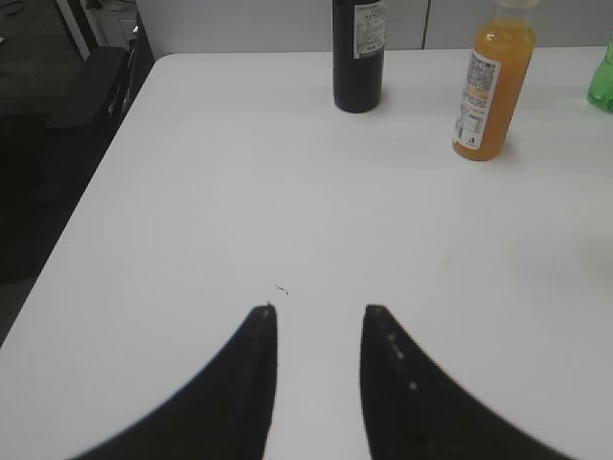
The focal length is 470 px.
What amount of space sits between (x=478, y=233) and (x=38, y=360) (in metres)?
0.391

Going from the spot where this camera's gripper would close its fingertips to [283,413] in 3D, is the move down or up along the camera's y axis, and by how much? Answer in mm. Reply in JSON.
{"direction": "down", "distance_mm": 110}

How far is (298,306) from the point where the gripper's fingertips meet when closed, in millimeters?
283

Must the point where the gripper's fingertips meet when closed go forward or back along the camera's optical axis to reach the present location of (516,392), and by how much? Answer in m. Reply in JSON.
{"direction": "forward", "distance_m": 0.221}

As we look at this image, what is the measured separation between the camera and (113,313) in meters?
0.404

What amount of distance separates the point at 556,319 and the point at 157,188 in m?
0.399

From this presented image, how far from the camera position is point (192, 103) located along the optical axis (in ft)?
2.012

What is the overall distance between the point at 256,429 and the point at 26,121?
1769mm

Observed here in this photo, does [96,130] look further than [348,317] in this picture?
Yes

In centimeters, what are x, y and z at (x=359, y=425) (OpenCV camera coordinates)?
(3.5, 14.8, 33.1)

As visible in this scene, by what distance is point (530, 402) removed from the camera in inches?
13.21

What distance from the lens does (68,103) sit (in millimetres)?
652

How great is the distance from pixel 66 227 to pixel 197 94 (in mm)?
248

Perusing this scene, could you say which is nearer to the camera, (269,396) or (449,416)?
(449,416)

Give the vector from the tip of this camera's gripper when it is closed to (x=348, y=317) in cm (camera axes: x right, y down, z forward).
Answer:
(3.0, 5.3, 26.9)

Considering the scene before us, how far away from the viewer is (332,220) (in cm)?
46.2

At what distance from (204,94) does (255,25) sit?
0.409 ft

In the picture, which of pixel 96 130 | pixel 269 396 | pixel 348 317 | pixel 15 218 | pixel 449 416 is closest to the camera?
pixel 449 416

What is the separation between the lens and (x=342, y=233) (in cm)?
45.1

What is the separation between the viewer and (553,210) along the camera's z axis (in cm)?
45.5

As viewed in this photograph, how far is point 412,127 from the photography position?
1.817 ft

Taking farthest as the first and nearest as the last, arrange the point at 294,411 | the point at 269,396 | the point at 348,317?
the point at 348,317 > the point at 294,411 > the point at 269,396

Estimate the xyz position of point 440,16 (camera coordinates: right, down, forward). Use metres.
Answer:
(0.174, -0.264, 0.632)

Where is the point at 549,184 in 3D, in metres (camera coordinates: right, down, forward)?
(0.242, -0.031, 0.479)

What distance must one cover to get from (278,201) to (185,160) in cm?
13.0

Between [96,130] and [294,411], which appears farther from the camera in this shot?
[96,130]

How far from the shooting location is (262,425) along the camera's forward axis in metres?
0.099
